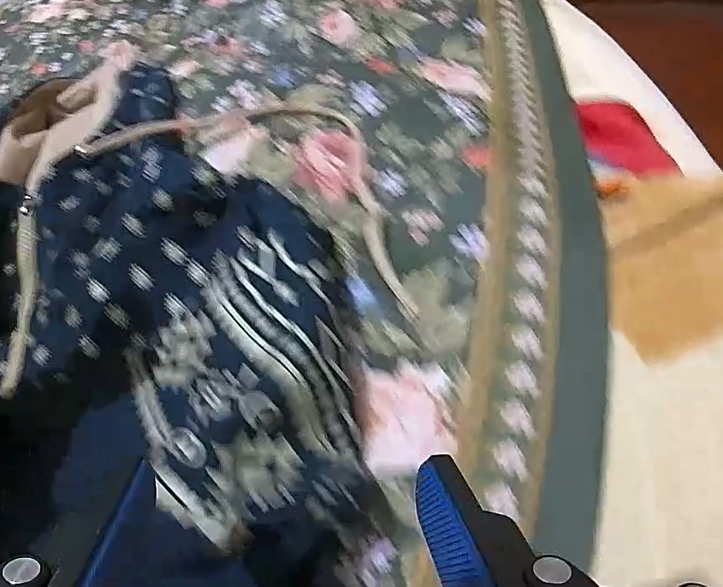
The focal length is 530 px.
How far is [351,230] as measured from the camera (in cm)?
28.3

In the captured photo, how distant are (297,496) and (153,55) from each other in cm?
50.0

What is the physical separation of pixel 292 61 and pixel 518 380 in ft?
0.907

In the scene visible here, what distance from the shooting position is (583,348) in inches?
8.70

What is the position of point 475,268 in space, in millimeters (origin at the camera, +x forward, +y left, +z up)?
(260, -57, 13)

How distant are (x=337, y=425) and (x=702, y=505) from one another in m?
0.155

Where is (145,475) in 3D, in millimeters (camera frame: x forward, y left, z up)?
(101, 45, -39)

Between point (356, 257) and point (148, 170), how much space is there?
12.4 centimetres

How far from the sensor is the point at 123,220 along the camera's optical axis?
0.269 m

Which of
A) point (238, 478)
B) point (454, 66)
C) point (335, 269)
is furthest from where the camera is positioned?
point (454, 66)

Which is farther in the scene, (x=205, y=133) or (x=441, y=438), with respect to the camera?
(x=205, y=133)

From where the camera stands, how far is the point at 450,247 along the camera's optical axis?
0.271 m

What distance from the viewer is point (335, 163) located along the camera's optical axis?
1.016ft

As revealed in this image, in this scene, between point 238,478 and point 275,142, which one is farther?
point 275,142

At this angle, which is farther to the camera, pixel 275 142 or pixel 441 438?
pixel 275 142

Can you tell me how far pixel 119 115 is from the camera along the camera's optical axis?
339mm

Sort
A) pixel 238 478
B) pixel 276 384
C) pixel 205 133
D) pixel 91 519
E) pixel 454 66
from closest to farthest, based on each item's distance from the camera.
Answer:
pixel 91 519
pixel 238 478
pixel 276 384
pixel 205 133
pixel 454 66

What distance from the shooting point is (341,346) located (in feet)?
0.770

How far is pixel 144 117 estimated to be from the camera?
323 mm

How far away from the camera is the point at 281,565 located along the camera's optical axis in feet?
0.535

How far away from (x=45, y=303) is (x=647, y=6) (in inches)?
68.18

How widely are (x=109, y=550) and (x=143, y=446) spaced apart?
156mm

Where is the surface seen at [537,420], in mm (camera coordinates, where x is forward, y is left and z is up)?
(208, -75, -51)
